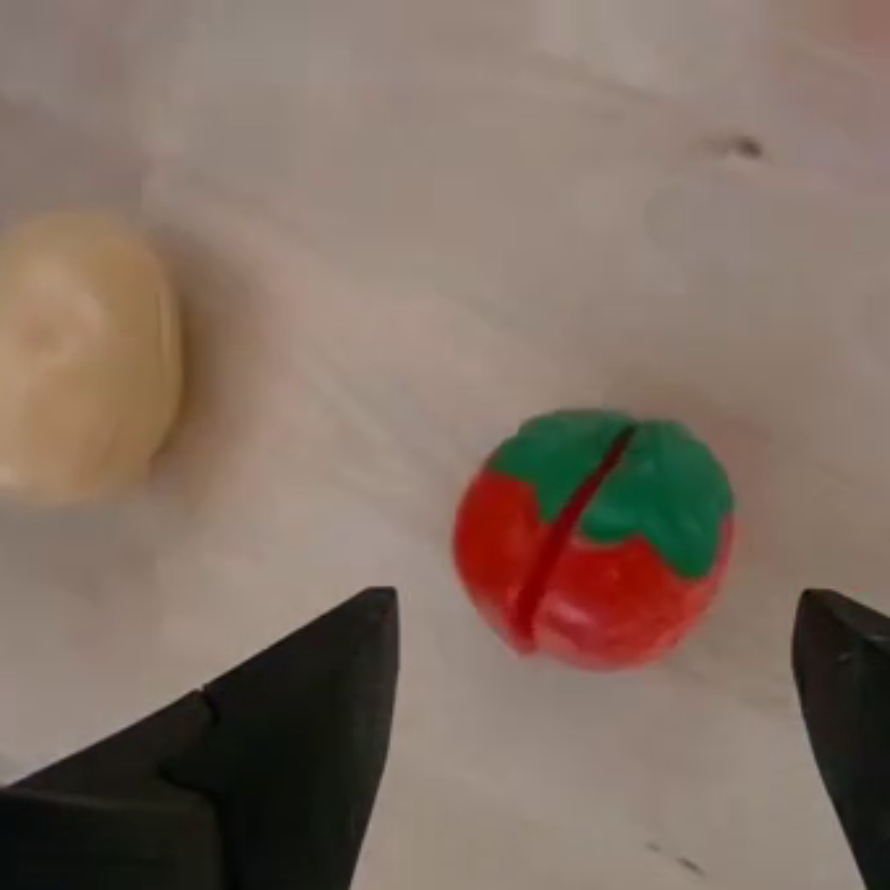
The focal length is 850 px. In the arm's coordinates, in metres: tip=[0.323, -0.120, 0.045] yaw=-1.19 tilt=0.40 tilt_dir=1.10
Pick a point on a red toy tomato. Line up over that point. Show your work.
Red toy tomato: at (595, 535)
Where the gripper would land: (625, 603)
Error right in the picture ≈ -0.004 m
Error up in the picture ≈ 0.010 m
Picture right, in the arm's axes = (cos(yaw), sin(yaw)) = (cos(-1.19), sin(-1.19)) = (0.372, -0.928)
Picture up, in the arm's axes = (-sin(yaw), cos(yaw)) = (0.928, 0.372)
Move = error right × picture right + error up × picture up = -0.004 × (0.372, -0.928) + 0.010 × (0.928, 0.372) = (0.008, 0.007) m
Goal = tip + move = (0.323, -0.120) + (0.008, 0.007) = (0.331, -0.113) m
Distance to move = √(0.008² + 0.007²) = 0.011 m
Lined up before the move (within 0.02 m)? 0.011 < 0.02, so yes
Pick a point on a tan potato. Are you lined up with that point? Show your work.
Tan potato: at (61, 354)
Where the gripper would land: (625, 603)
Error right in the picture ≈ -0.102 m
Error up in the picture ≈ 0.040 m
Picture right, in the arm's axes = (cos(yaw), sin(yaw)) = (cos(-1.19), sin(-1.19)) = (0.372, -0.928)
Picture up, in the arm's axes = (-sin(yaw), cos(yaw)) = (0.928, 0.372)
Move = error right × picture right + error up × picture up = -0.102 × (0.372, -0.928) + 0.040 × (0.928, 0.372) = (-0.001, 0.110) m
Goal = tip + move = (0.323, -0.120) + (-0.001, 0.110) = (0.322, -0.010) m
Distance to move = √((-0.001)² + 0.110²) = 0.110 m
Lined up (within 0.02 m)? 0.110 ≥ 0.02, so no
